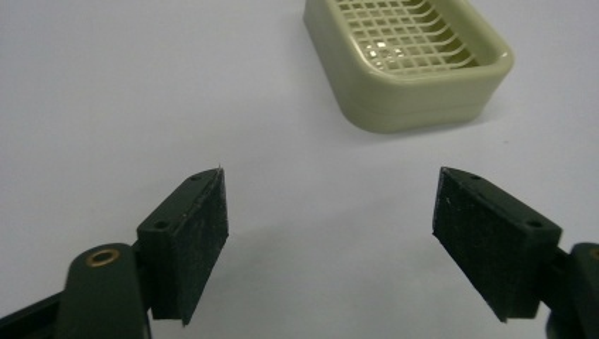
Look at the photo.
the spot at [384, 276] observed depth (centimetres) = 11.8
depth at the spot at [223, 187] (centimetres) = 9.3
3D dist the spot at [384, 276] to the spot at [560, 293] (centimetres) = 6.2
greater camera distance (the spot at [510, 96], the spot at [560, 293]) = spot at [510, 96]
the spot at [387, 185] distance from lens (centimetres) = 14.1
